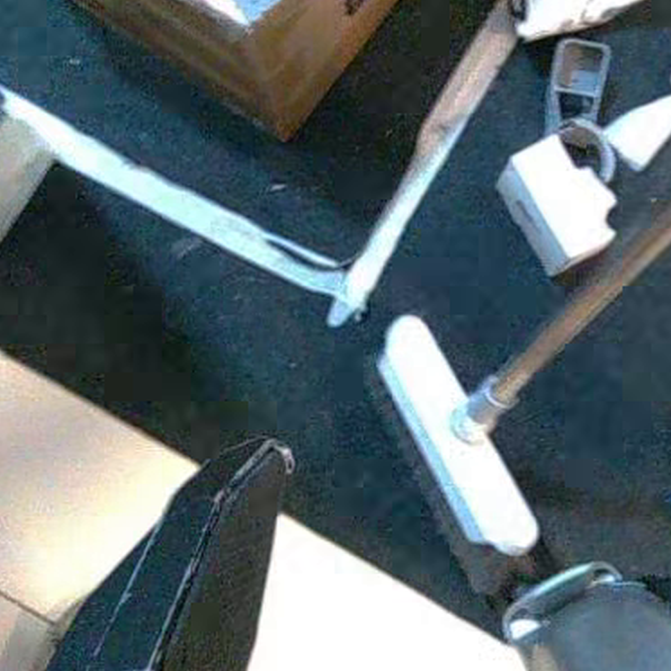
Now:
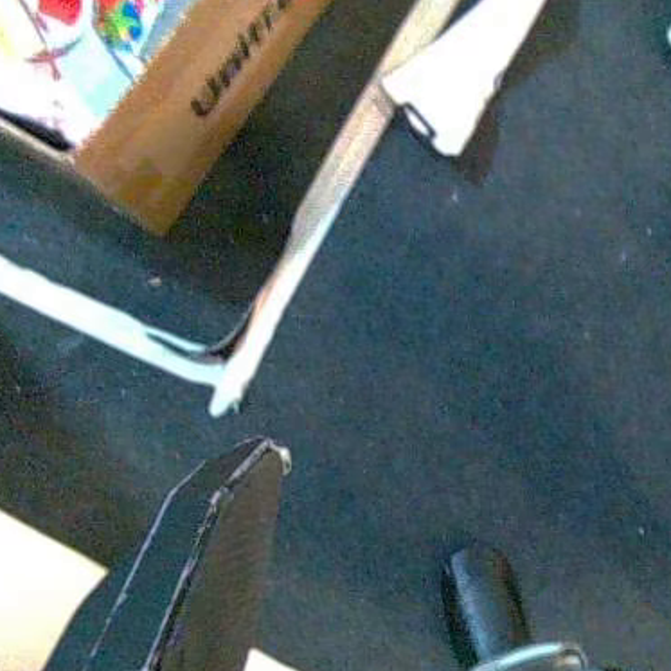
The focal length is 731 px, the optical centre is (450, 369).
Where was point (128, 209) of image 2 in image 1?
[269, 106]
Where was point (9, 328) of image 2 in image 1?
[123, 228]
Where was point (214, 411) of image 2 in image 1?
[333, 321]
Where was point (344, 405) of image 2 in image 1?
[463, 323]
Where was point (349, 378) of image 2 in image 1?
[469, 297]
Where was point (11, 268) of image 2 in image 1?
[128, 167]
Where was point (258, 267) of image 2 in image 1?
[381, 179]
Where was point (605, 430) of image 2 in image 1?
out of view
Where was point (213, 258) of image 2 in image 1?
[335, 167]
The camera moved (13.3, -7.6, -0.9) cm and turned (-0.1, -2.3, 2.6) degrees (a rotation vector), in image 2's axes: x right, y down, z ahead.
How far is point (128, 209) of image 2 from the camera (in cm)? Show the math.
Same point in image 1: (269, 106)
Lens distortion: small
Corrected for the turn = (269, 106) rotated by (0.1, 2.3, -2.6) degrees = (288, 115)
Parallax in x = 288 − 128 = 160 px
Pixels from centre = 288 − 450 = -162 px
Depth = (focal length × move right − pixels from centre × move ahead) ÷ parallax = (731 × 13.3 − (-162) × (-0.9)) ÷ 160 = (9722.3 − 145.8) ÷ 160 = 9576.5 ÷ 160 = 59.9 cm
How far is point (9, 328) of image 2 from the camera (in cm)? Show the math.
Same point in image 1: (123, 228)
Lens distortion: small
Corrected for the turn = (123, 228) rotated by (0.1, 2.3, -2.6) degrees = (152, 243)
Parallax in x = 152 − 9 = 143 px
Pixels from centre = 152 − 450 = -298 px
Depth = (focal length × move right − pixels from centre × move ahead) ÷ parallax = (731 × 13.3 − (-298) × (-0.9)) ÷ 143 = (9722.3 − 268.2) ÷ 143 = 9454.1 ÷ 143 = 66.1 cm
